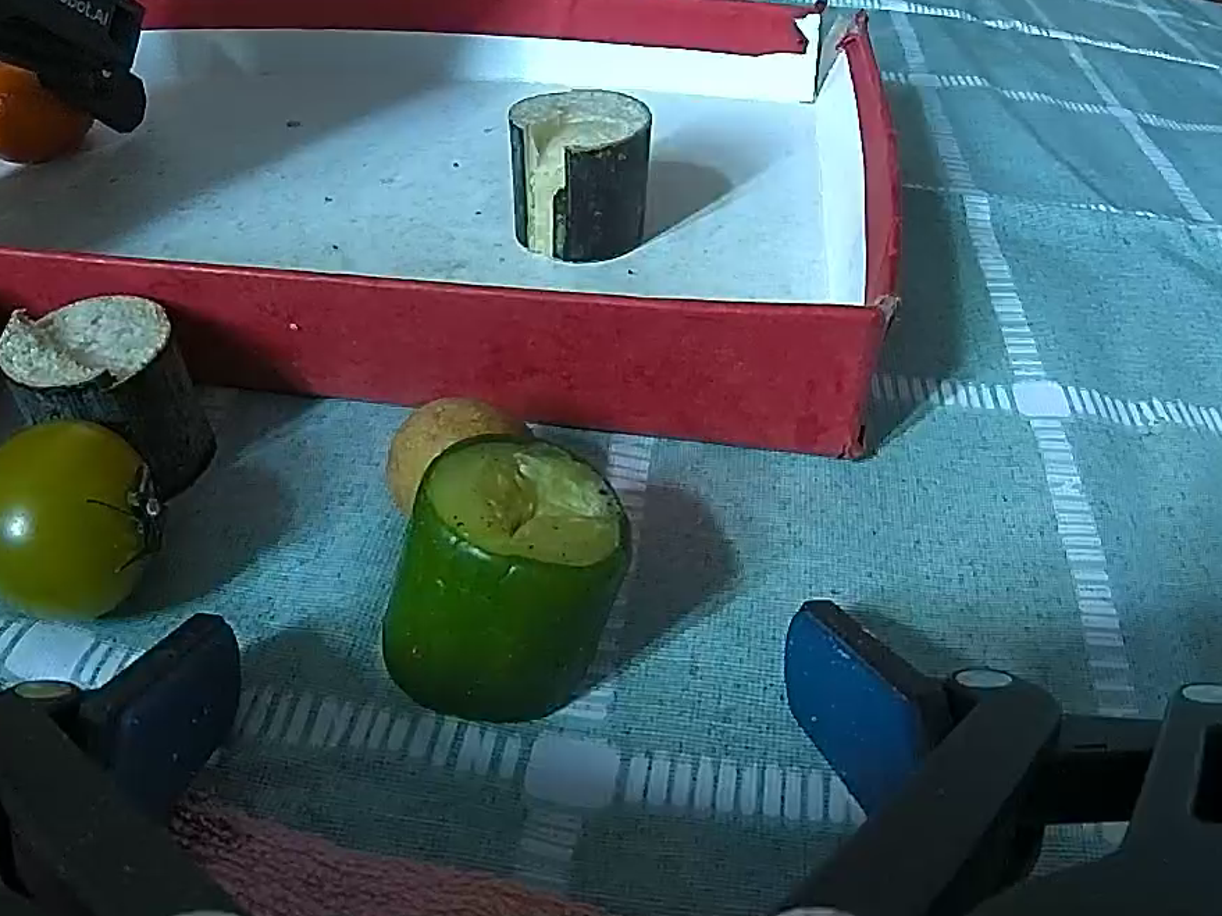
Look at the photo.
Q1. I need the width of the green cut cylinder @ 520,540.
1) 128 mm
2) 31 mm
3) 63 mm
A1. 2

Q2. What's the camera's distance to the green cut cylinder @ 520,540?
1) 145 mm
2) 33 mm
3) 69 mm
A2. 1

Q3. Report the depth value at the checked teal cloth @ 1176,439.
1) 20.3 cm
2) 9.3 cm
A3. 1

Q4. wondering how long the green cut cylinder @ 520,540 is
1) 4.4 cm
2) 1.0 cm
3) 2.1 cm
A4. 1

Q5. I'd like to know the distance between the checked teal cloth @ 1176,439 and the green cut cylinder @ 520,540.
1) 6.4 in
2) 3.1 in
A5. 1

